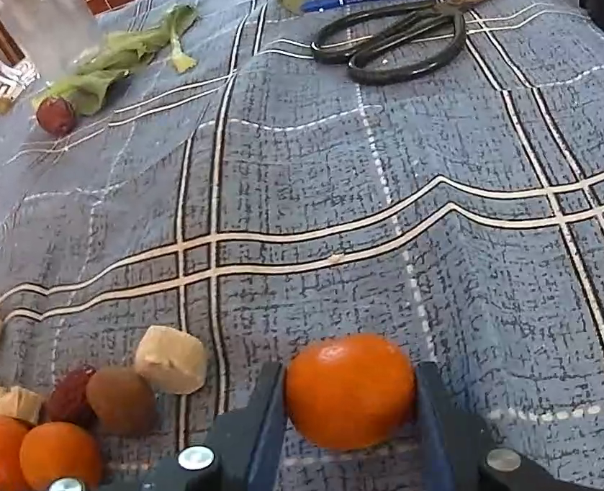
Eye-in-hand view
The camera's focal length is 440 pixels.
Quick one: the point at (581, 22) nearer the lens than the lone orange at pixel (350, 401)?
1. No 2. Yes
1. No
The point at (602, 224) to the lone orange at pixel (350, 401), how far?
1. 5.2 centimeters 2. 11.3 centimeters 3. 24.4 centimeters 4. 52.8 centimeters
2. 11.3 centimeters
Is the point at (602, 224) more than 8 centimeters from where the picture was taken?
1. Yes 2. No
1. Yes
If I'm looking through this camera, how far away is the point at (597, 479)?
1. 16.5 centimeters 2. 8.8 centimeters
2. 8.8 centimeters
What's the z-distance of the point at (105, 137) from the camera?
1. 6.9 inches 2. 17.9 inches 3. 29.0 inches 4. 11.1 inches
4. 11.1 inches
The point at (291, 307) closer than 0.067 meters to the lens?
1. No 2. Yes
1. No
